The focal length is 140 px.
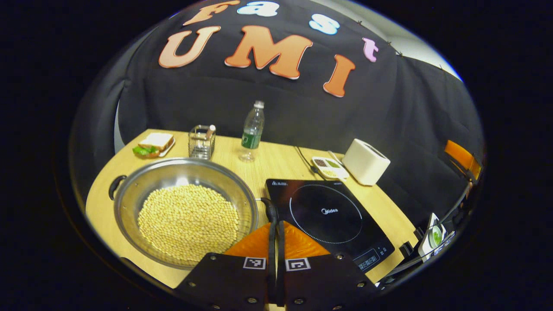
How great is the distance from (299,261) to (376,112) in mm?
980

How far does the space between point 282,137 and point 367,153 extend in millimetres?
436

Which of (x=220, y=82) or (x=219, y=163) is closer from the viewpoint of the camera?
(x=219, y=163)

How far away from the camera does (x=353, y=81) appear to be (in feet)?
1.900

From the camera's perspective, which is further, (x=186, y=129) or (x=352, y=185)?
(x=186, y=129)

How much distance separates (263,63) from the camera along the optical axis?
47.8 centimetres

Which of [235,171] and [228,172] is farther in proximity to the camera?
[235,171]

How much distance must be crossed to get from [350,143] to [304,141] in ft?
1.135

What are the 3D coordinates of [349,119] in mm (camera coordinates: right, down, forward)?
(451, -266, 728)

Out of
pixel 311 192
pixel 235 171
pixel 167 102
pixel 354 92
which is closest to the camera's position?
pixel 311 192

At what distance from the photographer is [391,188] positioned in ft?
2.464

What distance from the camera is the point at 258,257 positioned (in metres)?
0.074

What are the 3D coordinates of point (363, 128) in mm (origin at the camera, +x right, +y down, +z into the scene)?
(583, -219, 772)

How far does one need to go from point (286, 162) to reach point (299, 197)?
0.241m

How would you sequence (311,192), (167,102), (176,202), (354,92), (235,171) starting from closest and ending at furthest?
(176,202) → (311,192) → (235,171) → (167,102) → (354,92)

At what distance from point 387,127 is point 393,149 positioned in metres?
0.196

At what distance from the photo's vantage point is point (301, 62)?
1.654 ft

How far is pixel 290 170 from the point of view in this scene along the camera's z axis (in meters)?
0.484

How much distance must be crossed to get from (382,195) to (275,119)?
0.658 meters

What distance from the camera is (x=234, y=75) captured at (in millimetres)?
495

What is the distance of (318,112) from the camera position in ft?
2.226

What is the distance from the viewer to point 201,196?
10.34 inches

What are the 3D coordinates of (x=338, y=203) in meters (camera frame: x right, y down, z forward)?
(0.158, 0.131, 0.308)
